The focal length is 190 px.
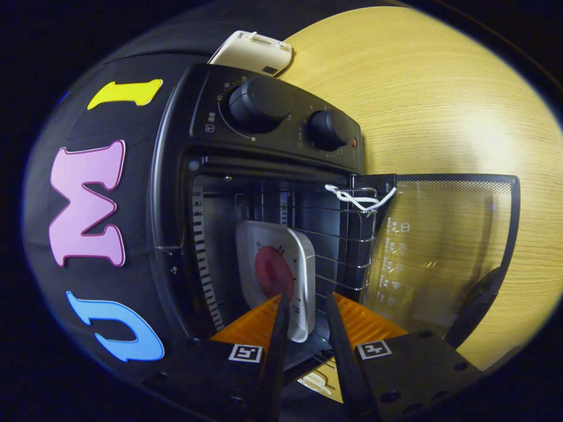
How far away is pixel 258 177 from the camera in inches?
4.22

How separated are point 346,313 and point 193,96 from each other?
17.4 centimetres

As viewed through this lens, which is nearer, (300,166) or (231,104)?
(231,104)

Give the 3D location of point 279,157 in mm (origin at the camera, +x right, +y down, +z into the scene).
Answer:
(-2, -36, 108)

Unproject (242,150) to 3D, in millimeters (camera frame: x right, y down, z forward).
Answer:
(-21, -36, 92)

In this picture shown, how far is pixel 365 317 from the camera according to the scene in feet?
0.303

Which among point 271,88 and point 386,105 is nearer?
point 271,88

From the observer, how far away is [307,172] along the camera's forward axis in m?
0.125

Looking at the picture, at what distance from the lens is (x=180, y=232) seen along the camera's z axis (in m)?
0.082

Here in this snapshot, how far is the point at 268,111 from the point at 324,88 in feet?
0.803

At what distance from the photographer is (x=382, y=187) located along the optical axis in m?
0.136

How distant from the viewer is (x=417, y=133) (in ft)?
0.455

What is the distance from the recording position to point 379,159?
17.2cm

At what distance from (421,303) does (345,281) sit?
82mm

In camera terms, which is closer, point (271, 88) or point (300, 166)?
point (271, 88)

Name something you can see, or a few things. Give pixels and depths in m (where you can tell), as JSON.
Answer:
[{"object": "toaster oven", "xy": [254, 176], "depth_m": 0.105}, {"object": "wire rack", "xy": [342, 246]}, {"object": "white tray", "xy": [301, 258]}, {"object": "pale wooden tabletop", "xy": [454, 117]}, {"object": "glass door", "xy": [441, 252]}]

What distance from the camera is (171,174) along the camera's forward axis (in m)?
0.075

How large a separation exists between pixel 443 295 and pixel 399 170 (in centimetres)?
14.7
